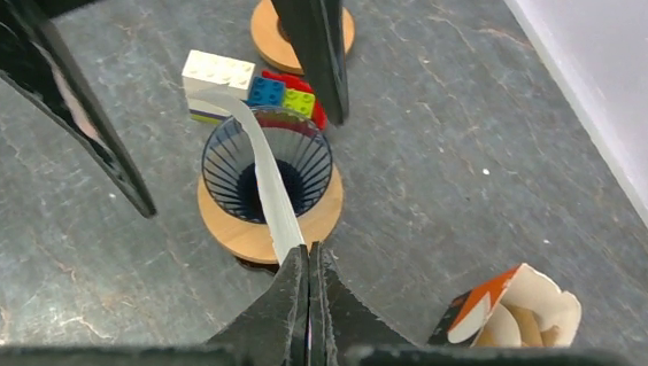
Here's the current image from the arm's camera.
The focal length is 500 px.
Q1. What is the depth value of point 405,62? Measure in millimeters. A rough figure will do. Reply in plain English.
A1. The estimated depth of point 405,62 from the camera is 611 millimetres.

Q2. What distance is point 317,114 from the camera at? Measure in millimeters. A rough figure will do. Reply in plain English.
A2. Along the camera's viewing axis, point 317,114 is 527 millimetres out.

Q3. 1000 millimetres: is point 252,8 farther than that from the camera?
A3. nope

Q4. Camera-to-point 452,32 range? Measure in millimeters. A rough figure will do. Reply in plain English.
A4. Point 452,32 sits 642 millimetres from the camera.

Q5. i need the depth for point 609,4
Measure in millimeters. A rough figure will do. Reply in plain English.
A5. Seen from the camera, point 609,4 lies at a depth of 569 millimetres.

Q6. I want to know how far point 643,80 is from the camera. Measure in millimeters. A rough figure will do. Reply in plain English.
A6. Looking through the camera, point 643,80 is about 550 millimetres away.

